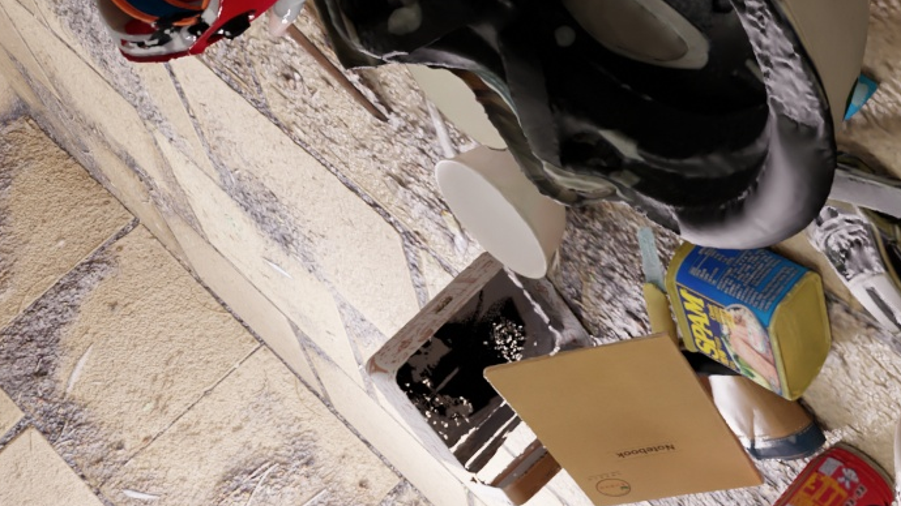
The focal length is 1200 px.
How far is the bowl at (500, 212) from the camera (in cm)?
91.8
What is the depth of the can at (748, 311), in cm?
77.1
